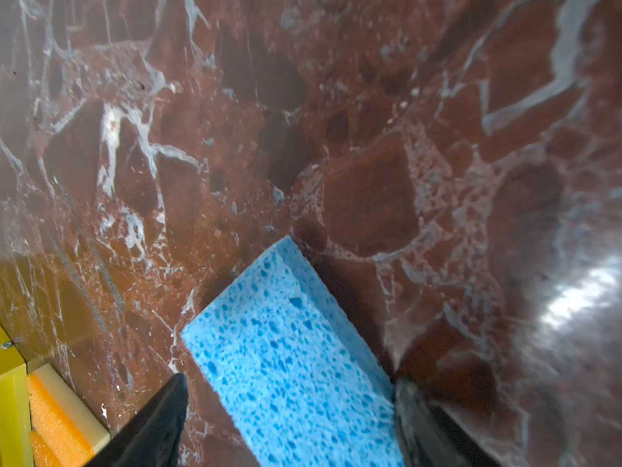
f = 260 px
the light blue sponge located at (287, 355) distance from viewpoint: 9.9 centimetres
depth of the marble tabletop located at (585, 299): 7.5 centimetres
pixel (95, 171) z distance from camera: 15.3 centimetres
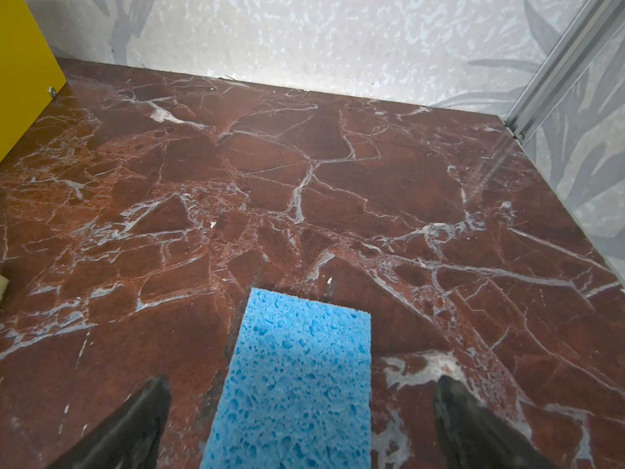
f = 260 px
the light blue sponge located at (295, 378) distance from viewpoint: 14.0 centimetres
depth of pixel (48, 288): 16.2 centimetres
pixel (218, 67) z distance from camera: 38.3 centimetres
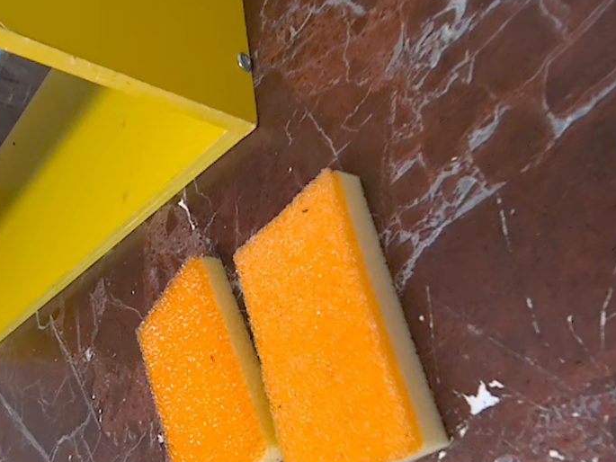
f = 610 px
pixel (370, 372) distance from viewpoint: 22.9 centimetres
depth of pixel (33, 144): 57.9 centimetres
pixel (502, 111) z distance from camera: 23.4 centimetres
